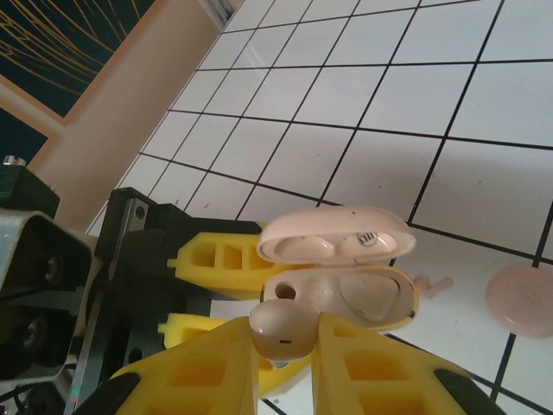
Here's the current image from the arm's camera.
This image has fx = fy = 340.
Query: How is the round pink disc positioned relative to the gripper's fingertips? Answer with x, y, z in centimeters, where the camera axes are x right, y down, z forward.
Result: 16.8, 2.6, 14.0
